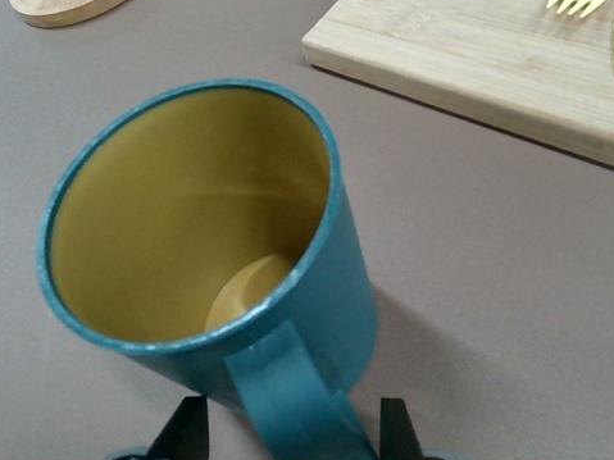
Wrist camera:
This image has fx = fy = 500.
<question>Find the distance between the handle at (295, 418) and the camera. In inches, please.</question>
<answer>Roughly 4.2in</answer>
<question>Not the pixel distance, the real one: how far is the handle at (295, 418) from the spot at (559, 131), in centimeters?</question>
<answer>Roughly 17.4cm</answer>
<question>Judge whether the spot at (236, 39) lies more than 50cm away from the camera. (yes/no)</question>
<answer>No</answer>
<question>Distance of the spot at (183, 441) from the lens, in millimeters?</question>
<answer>Roughly 133mm</answer>
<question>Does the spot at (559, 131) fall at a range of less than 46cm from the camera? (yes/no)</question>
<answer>Yes</answer>
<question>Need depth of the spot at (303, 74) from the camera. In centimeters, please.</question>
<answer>Roughly 28.9cm</answer>
